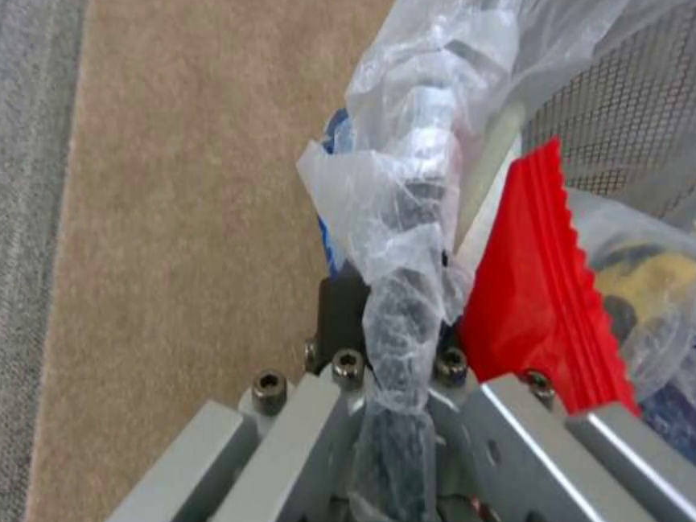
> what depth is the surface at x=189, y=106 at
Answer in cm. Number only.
51.0
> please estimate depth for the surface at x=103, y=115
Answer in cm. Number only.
48.2
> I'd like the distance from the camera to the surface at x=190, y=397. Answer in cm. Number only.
39.6
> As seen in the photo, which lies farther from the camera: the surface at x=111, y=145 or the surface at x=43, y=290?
surface at x=111, y=145
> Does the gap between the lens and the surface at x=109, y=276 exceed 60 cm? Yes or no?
no
